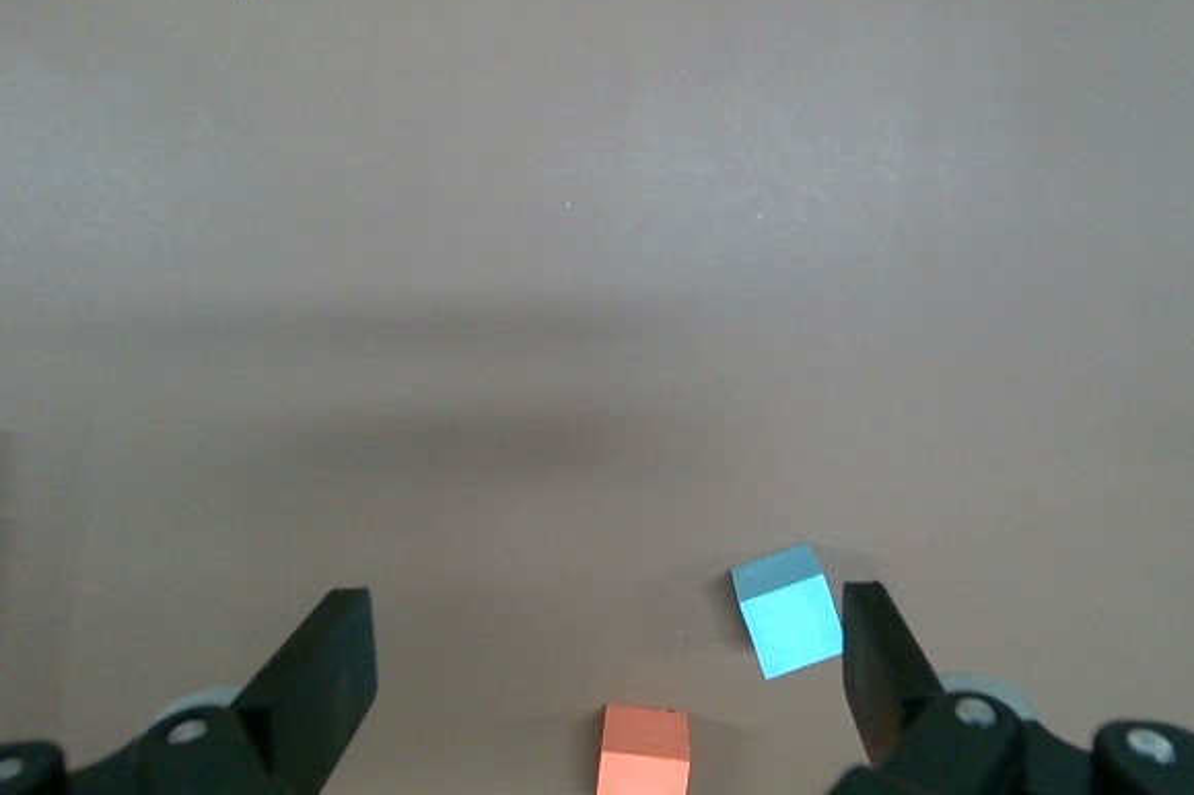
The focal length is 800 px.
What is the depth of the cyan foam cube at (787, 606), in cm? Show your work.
Physical size ≈ 7.7 cm
Opposite edges: (769, 554), (807, 663)
Apparent size = √((807 - 769)² + (663 - 554)²) = 115 px
Distance from the camera = focal length · physical size / apparent size = 800 · 7.7 / 115 = 53.6 cm
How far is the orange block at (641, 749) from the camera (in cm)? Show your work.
Physical size ≈ 6.1 cm
Opposite edges: (602, 749), (688, 749)
Apparent size = 688 - 602 = 86 px
Distance from the camera = focal length · physical size / apparent size = 800 · 6.1 / 86 = 56.7 cm
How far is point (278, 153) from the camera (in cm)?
55.8
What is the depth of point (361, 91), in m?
0.556
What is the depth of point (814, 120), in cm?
56.4
